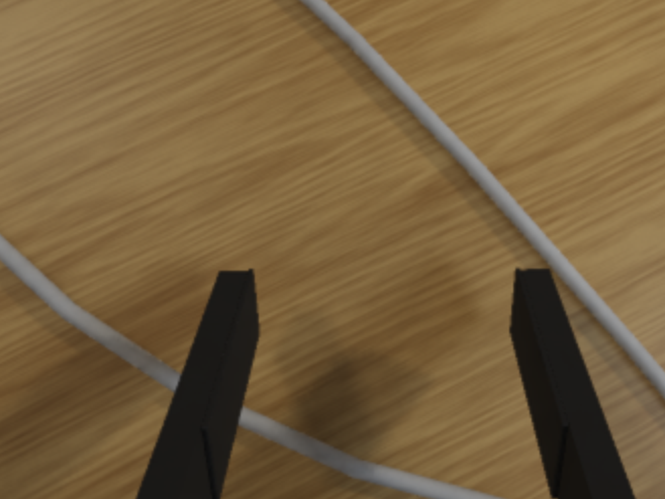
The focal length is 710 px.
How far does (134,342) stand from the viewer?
170 mm

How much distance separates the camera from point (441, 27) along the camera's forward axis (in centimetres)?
17.2

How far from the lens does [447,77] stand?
171 millimetres

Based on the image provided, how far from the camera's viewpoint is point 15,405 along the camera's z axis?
6.71 inches

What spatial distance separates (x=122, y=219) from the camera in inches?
6.79

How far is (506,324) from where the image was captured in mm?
165

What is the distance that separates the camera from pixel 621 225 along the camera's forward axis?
0.543 feet

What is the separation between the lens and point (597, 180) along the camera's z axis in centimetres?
16.7
